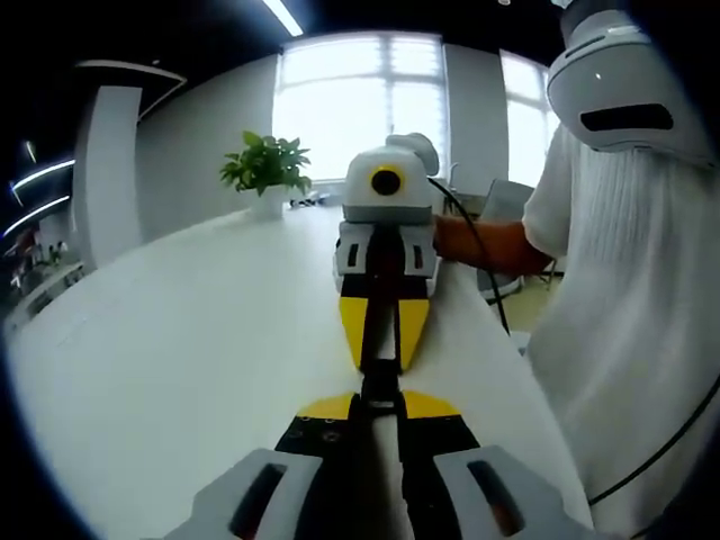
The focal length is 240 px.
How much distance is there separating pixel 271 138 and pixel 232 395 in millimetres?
1000

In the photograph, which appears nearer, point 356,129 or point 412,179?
point 412,179

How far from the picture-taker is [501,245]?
306mm

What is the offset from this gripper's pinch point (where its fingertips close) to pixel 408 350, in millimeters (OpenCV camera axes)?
(28, -6, 23)

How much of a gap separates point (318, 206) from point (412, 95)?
5.907 feet

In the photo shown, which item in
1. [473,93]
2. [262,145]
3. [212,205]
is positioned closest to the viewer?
[262,145]

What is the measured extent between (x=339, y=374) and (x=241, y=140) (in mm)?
2870

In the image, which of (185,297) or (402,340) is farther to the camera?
(185,297)

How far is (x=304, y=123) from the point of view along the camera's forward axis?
1986 mm

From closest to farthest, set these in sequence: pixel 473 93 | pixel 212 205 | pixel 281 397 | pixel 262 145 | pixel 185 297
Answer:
pixel 281 397 → pixel 185 297 → pixel 262 145 → pixel 473 93 → pixel 212 205

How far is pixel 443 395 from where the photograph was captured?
0.12m

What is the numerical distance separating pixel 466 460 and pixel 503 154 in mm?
2597

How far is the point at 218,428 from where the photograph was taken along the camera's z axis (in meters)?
0.09

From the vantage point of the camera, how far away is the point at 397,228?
205mm

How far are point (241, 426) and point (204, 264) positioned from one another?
34.7 centimetres

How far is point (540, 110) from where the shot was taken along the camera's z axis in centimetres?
160.5

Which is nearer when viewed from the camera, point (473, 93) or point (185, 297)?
point (185, 297)

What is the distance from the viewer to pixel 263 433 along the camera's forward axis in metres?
0.10

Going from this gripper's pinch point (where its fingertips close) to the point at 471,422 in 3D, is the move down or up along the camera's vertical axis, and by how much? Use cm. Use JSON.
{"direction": "down", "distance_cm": 2.7}

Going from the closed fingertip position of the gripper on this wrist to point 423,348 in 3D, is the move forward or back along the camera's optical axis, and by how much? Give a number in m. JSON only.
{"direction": "forward", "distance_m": 0.044}

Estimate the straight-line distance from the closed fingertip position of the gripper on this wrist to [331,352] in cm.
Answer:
4.4

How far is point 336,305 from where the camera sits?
8.84 inches

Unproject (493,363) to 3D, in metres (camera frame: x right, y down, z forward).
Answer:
(0.089, 0.060, 0.147)

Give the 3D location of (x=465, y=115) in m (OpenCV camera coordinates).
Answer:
(0.930, -1.603, 1.765)

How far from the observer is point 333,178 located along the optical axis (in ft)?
7.21

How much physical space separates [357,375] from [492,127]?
258.1 cm

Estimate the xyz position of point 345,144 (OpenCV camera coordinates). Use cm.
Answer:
(-23.0, -133.4, 206.2)
